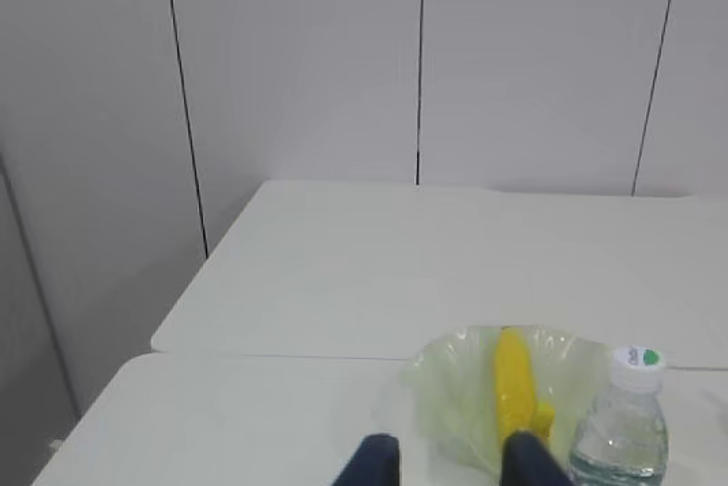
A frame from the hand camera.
Looking at the picture, what's the actual width of the bottle cap (inches)? Format: JSON
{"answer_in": 1.2}
I'd like the distance from the camera to the bottle cap. [inches] Format: JSON
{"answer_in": 15.2}
